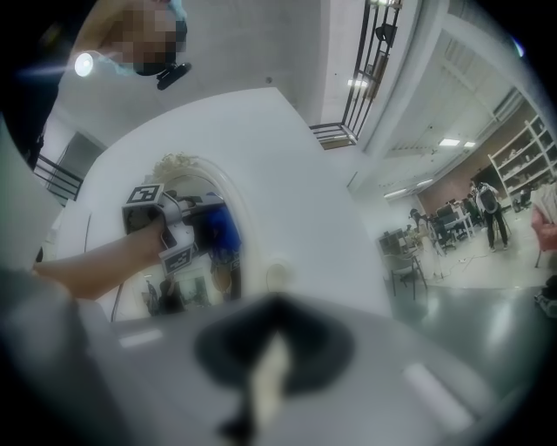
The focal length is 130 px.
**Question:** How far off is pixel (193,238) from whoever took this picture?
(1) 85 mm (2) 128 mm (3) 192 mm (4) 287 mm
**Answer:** 3

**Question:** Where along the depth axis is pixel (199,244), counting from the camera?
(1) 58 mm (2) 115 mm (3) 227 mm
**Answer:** 3

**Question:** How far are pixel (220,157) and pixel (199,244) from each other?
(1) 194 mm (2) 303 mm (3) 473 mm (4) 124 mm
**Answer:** 2

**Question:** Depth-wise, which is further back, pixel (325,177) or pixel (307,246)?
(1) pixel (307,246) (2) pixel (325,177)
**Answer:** 2

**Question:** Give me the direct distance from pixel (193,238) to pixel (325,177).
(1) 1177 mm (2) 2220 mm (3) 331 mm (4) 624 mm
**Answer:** 3

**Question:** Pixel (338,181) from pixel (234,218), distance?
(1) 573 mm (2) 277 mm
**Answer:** 2

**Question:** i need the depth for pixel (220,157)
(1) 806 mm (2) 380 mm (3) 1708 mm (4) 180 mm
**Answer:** 2

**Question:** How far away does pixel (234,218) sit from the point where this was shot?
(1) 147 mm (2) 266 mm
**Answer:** 2

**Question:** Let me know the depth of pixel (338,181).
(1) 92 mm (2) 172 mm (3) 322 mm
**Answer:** 3

